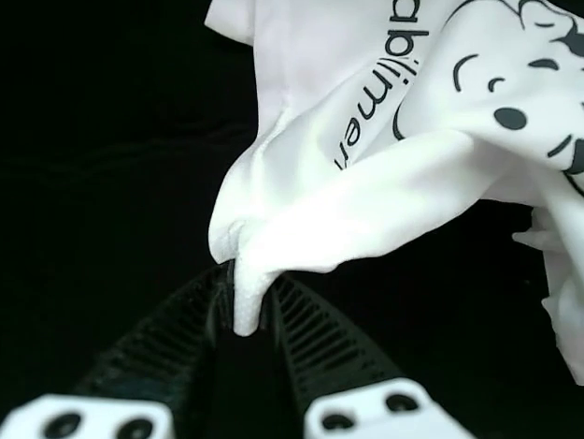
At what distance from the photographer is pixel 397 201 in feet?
0.45

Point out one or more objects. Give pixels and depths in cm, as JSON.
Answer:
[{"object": "white shirt", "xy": [369, 174], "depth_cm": 13.6}]

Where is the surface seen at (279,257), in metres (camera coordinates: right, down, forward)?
(-0.004, 0.012, 0.129)

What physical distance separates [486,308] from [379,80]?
12.9cm

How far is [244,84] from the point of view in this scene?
0.21m

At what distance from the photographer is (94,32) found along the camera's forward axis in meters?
0.22

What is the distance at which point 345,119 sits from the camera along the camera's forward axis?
17.5cm

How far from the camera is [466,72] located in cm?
14.8

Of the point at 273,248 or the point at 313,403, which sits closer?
the point at 313,403

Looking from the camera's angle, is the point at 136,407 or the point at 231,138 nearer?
the point at 136,407

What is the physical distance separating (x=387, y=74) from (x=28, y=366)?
0.25 m

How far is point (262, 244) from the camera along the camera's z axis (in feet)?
0.43

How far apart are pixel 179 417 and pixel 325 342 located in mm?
36

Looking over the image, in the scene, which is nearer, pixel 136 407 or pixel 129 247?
pixel 136 407

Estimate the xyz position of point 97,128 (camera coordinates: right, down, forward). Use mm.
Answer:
(-103, -48, 224)

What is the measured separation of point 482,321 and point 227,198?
0.485 ft

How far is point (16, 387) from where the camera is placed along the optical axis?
248 mm

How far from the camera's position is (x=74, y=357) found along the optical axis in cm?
24.2
